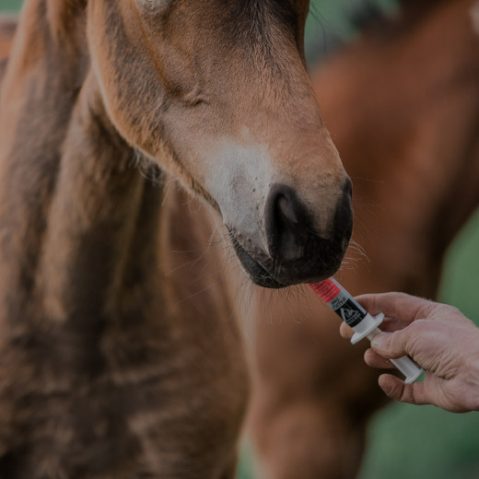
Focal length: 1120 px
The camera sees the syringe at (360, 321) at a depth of 102.3 cm.
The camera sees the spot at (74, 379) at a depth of 115.9 cm.
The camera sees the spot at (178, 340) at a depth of 122.1 cm.
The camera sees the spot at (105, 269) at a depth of 116.4 cm.
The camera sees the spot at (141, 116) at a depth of 106.5 cm.
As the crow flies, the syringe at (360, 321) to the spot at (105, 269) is 28.9 cm.
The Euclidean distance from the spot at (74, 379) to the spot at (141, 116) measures 28.8 cm.
